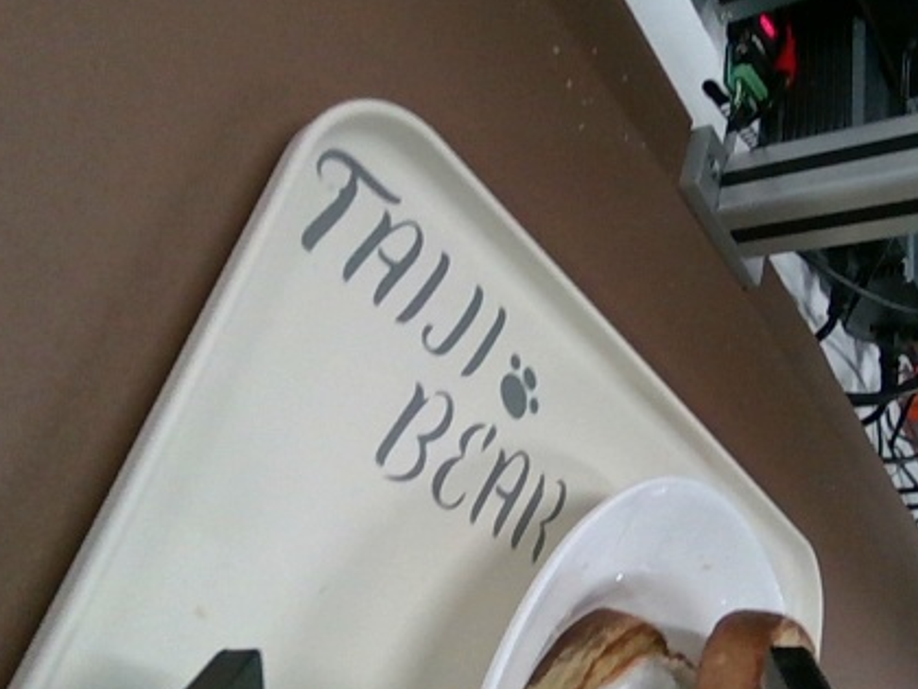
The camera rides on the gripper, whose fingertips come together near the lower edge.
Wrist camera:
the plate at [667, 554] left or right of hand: right
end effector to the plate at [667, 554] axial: 5 inches
